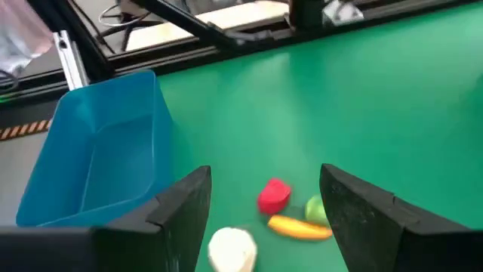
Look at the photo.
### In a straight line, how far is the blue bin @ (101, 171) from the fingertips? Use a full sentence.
The distance separating the blue bin @ (101, 171) from the fingertips is 28.4 centimeters.

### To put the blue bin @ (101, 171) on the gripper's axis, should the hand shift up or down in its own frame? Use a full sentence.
In the gripper's own frame, pointing straight at the blue bin @ (101, 171) requires the gripper to move down.

